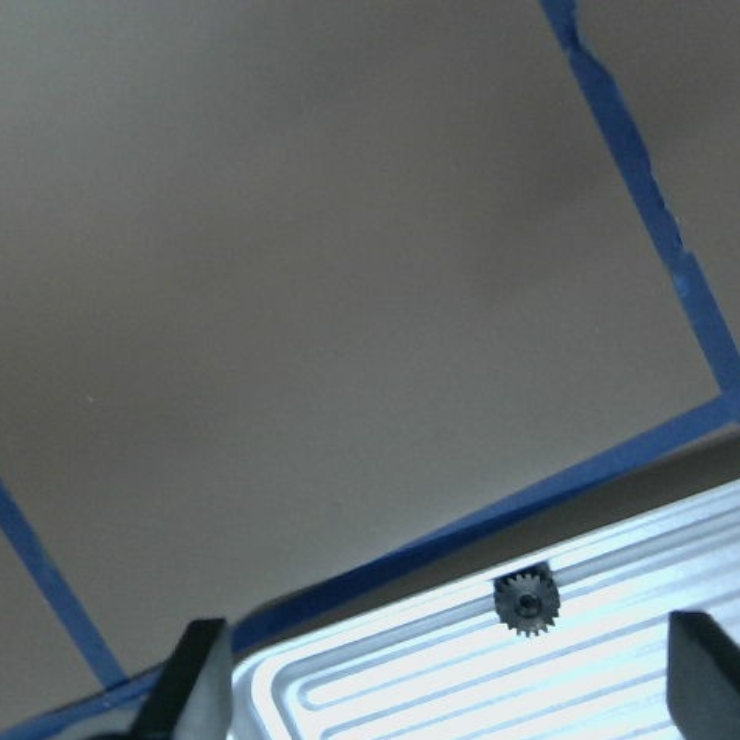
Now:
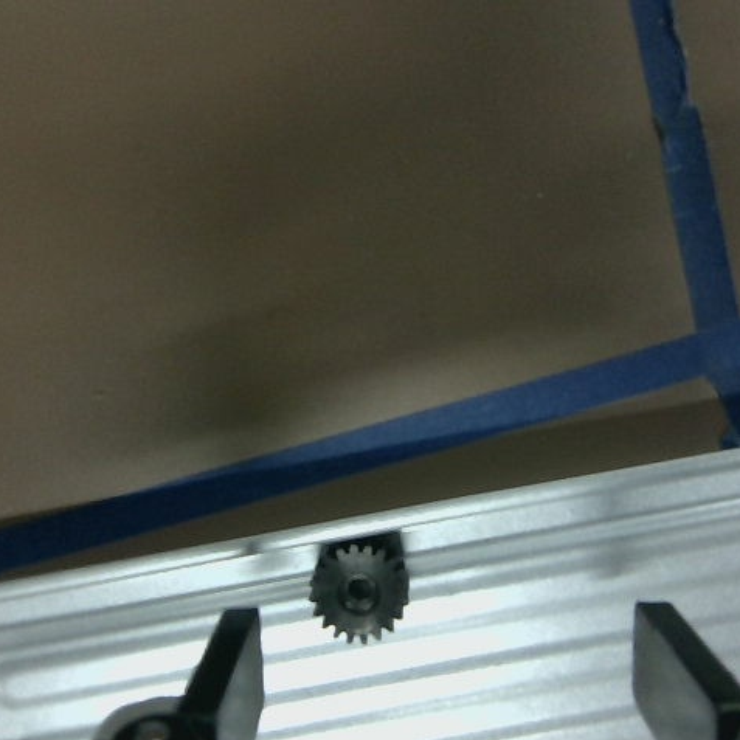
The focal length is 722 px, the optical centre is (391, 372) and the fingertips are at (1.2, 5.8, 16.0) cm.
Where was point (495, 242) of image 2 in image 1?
[572, 364]
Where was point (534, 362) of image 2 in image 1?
[614, 433]
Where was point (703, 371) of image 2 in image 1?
[732, 418]
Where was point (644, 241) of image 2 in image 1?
[673, 343]
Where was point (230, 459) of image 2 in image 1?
[425, 531]
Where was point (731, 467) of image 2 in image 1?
out of view
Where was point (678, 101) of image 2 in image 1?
[678, 250]
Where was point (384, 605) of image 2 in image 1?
[545, 609]
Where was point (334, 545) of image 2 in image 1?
[504, 576]
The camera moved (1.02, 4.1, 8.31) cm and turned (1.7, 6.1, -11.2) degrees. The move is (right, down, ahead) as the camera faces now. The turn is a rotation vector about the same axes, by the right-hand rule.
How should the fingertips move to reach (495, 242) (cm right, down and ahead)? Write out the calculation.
Same point in image 1: (572, 364)
Lens distortion: small
With the camera's turn undone = (572, 364) rotated by (-1.7, -6.1, 11.2) degrees = (489, 412)
Parallax in y = 412 - 242 = 170 px
Pixels from centre = 412 - 372 = 40 px
Depth = (focal length * move down - pixels from centre * move ahead) / parallax = (722 * 4.1 - 40 * 8.31) / 170 = (2960.2 - 332.4) / 170 = 2627.8 / 170 = 15.5 cm
Right of the camera = (x - centre x) * depth / focal length = (495 - 391) * 15.5 / 722 = 2.2 cm
Down from the camera = (y - centre y) * depth / focal length = (242 - 372) * 15.5 / 722 = -2.8 cm
From the fingertips = (right, down, depth) - fingertips = (2.2, -2.8, 15.5) - (1.2, 5.8, 16.0) = (1.0, -8.6, -0.5) cm
Would the fingertips close on that exact spot? no
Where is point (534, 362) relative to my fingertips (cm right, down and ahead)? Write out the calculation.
Same point in image 1: (614, 433)
Lens distortion: small
With the camera's turn undone = (614, 433) rotated by (-1.7, -6.1, 11.2) degrees = (516, 487)
Parallax in y = 487 - 362 = 125 px
Pixels from centre = 487 - 372 = 115 px
Depth = (focal length * move down - pixels from centre * move ahead) / parallax = (722 * 4.1 - 115 * 8.31) / 125 = (2960.2 - 955.65) / 125 = 2004.55 / 125 = 16.0 cm
Right of the camera = (x - centre x) * depth / focal length = (534 - 391) * 16.0 / 722 = 3.2 cm
Down from the camera = (y - centre y) * depth / focal length = (362 - 372) * 16.0 / 722 = -0.2 cm
From the fingertips = (right, down, depth) - fingertips = (3.2, -0.2, 16.0) - (1.2, 5.8, 16.0) = (2.0, -6.0, 0.0) cm
Would the fingertips close on that exact spot? no
